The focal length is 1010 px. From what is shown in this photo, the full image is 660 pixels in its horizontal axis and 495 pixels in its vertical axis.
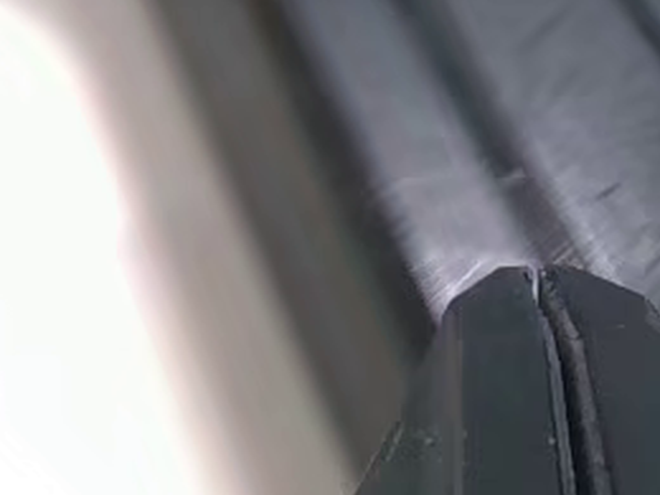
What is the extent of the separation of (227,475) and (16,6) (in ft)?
0.258

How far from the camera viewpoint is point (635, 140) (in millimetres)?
116

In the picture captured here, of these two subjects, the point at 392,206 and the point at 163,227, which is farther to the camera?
the point at 163,227

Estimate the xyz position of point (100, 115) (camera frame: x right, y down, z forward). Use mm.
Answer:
(-32, -19, 146)

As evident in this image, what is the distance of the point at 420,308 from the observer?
99 mm

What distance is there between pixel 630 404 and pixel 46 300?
84 mm

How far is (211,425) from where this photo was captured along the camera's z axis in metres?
0.125

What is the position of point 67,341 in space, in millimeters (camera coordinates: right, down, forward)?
(-32, 11, 127)

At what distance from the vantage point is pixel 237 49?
0.119 m

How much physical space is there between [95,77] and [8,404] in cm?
5.2

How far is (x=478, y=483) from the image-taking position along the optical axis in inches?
2.42

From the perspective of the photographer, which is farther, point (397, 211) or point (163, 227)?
point (163, 227)

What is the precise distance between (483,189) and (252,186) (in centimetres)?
3.8

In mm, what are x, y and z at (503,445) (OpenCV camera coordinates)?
(11, 13, 64)

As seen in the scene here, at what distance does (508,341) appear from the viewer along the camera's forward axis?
7.3cm

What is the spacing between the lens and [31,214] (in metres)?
0.135

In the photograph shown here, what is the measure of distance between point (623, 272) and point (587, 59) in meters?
0.030

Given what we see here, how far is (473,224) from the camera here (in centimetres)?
10.4

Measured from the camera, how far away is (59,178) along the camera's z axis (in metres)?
0.139

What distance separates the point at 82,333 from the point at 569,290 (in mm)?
69
